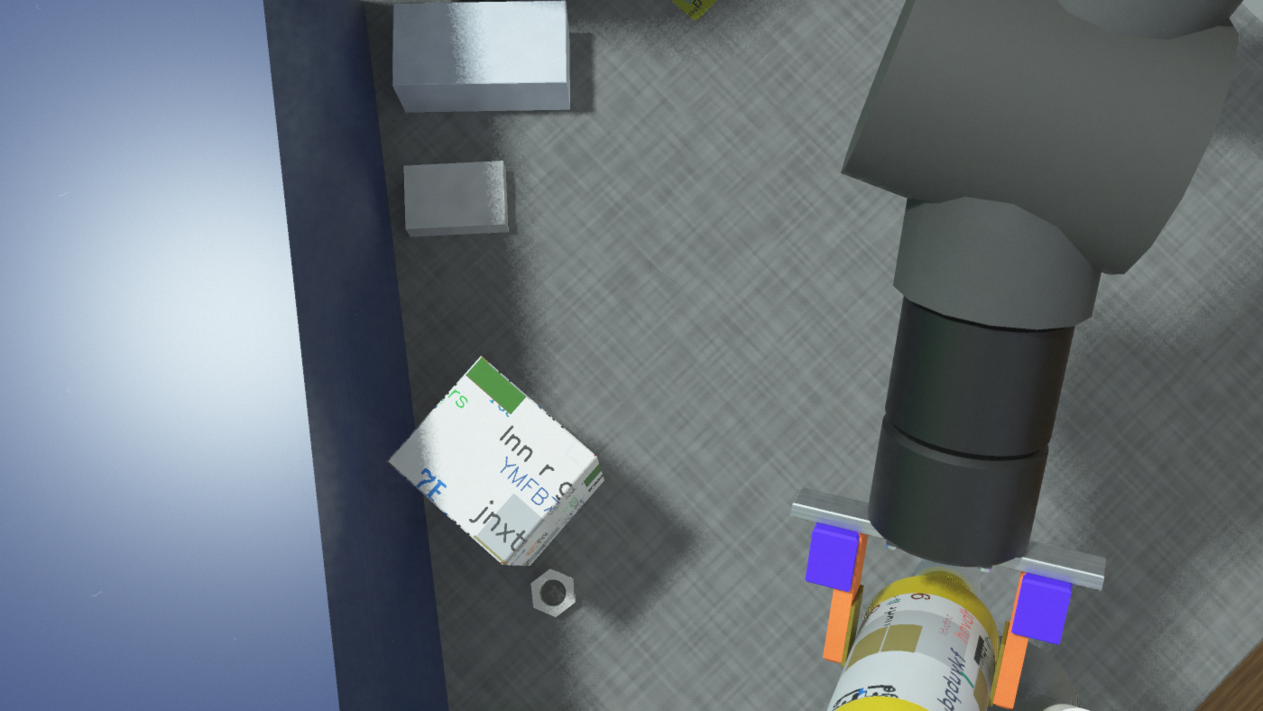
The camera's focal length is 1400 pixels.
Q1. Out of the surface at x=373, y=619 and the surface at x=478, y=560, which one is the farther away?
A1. the surface at x=478, y=560

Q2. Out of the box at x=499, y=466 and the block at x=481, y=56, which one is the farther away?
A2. the block

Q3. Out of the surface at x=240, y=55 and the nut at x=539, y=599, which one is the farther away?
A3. the nut at x=539, y=599

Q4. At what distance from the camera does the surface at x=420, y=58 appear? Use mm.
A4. 871 mm

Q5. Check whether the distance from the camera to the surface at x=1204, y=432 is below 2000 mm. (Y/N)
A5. Y

